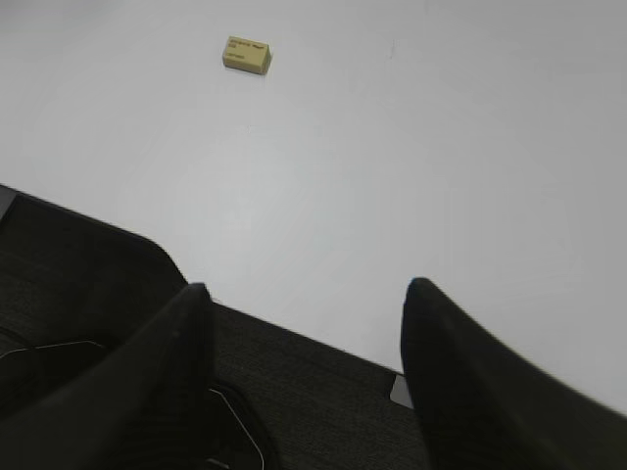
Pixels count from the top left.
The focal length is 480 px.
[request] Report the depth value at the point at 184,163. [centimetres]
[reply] 34.3 cm, roughly.
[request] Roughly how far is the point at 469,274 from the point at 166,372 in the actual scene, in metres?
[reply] About 0.264 m, straight-line.
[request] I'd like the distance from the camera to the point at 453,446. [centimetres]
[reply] Roughly 8.7 cm from the viewpoint.
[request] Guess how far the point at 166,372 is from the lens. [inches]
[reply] It's roughly 3.4 in from the lens.
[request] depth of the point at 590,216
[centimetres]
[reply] Approximately 33.1 cm.
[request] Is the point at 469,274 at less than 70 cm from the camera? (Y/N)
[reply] Y
